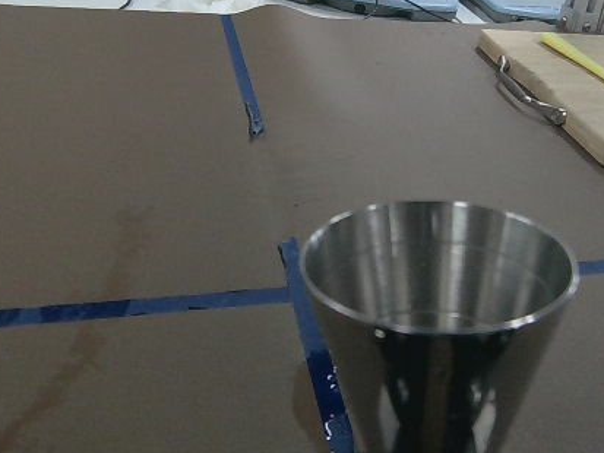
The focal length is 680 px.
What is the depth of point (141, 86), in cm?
48.9
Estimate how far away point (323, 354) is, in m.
0.28
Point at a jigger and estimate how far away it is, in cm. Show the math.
Position in the image: (429, 367)
Edge pixels: (326, 339), (547, 339)
Apparent size = 547 - 326 = 221 px
Real size ≈ 5.7 cm
Distance from the camera = focal length * real size / apparent size = 680 * 5.7 / 221 = 17.5 cm
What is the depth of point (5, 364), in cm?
25.7
